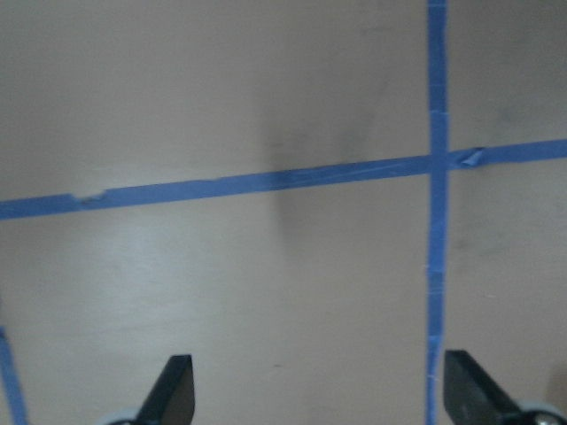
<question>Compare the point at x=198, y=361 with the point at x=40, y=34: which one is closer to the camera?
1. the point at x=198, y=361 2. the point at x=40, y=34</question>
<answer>2.</answer>
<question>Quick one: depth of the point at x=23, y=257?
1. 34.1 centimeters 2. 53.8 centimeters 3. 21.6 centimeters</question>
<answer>3.</answer>
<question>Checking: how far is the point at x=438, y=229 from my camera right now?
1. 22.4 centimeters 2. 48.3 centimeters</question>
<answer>1.</answer>
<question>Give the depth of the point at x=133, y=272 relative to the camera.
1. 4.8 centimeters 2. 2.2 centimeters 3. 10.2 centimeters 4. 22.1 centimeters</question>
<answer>4.</answer>
